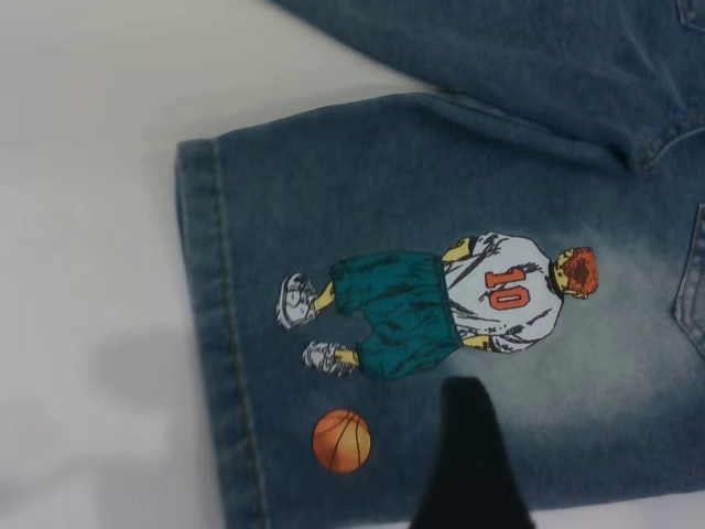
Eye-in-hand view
Find any printed leg. Give the pixel, then the depth in inches.

(x=441, y=198), 11.6 inches

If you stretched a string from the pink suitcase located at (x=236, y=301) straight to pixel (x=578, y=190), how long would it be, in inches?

Not visible.

